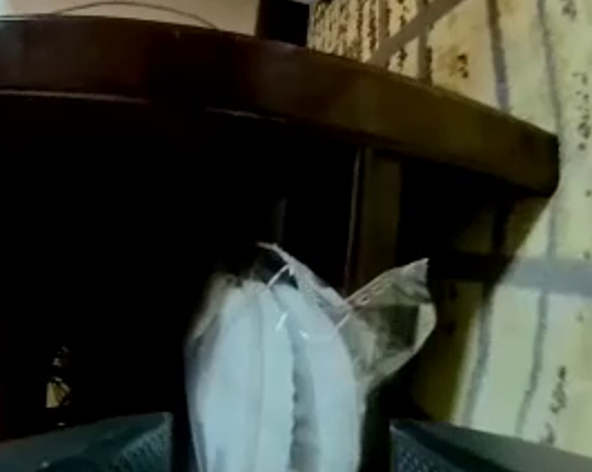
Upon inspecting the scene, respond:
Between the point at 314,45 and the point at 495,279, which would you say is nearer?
the point at 495,279

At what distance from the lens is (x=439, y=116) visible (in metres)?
0.132

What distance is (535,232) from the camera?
15.8cm

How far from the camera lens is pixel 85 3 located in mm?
533

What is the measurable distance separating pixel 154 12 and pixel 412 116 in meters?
0.689

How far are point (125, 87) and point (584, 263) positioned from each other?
20.1cm

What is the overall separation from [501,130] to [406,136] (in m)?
0.057

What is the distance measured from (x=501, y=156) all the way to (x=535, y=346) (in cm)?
9.6

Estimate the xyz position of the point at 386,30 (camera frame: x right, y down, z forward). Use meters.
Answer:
(0.102, -0.230, 0.340)

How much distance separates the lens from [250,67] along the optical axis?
0.109m

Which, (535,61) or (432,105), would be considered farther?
(535,61)

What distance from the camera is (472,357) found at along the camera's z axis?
184 millimetres

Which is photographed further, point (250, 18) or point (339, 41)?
point (250, 18)

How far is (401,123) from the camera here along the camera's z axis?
127 millimetres

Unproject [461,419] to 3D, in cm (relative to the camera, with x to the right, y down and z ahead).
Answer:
(10.4, 11.2, 18.0)

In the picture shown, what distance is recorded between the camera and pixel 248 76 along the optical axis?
10.9 centimetres

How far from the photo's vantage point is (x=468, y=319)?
0.193 meters

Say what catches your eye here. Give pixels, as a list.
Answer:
- plastic-wrapped pack [272, 366]
